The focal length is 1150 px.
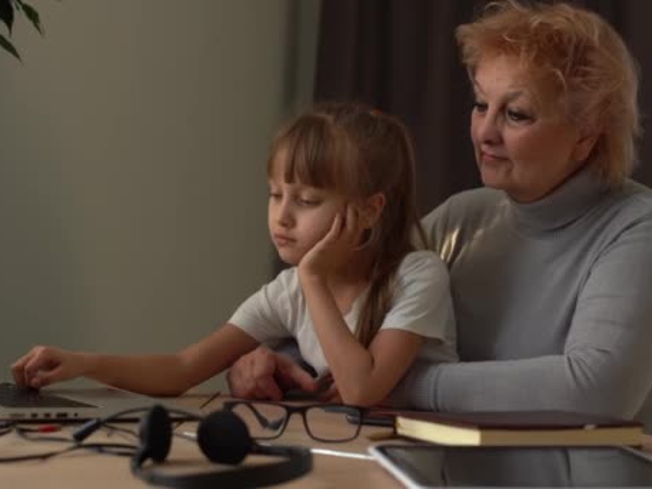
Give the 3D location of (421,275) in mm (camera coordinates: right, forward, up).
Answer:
(135, 1630, -44)

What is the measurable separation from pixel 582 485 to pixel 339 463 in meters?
0.24

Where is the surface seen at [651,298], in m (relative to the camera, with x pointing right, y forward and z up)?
(0.43, 1.52, -0.07)

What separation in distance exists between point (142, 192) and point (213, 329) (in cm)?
44

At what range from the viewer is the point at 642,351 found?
150cm

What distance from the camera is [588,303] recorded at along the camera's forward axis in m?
1.54

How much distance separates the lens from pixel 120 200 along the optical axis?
9.33 ft

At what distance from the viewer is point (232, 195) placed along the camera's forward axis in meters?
3.12

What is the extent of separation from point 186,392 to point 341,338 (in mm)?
330

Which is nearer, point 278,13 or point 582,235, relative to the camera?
point 582,235

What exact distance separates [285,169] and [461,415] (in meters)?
0.65

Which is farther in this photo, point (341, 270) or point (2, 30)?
point (2, 30)

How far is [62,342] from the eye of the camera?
2712mm

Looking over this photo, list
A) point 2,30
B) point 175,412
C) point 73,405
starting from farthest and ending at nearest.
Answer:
1. point 2,30
2. point 73,405
3. point 175,412

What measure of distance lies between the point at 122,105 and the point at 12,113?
33cm

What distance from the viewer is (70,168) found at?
273 cm

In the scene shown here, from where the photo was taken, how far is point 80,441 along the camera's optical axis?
3.29 feet

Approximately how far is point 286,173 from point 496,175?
313 millimetres

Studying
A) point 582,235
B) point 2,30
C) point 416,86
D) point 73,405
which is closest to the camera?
point 73,405

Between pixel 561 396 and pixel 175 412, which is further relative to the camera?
pixel 561 396

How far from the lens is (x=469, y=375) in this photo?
1477 millimetres

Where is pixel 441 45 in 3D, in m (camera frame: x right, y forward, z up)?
(0.30, 2.98, 0.52)

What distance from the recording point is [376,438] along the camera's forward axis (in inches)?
44.9
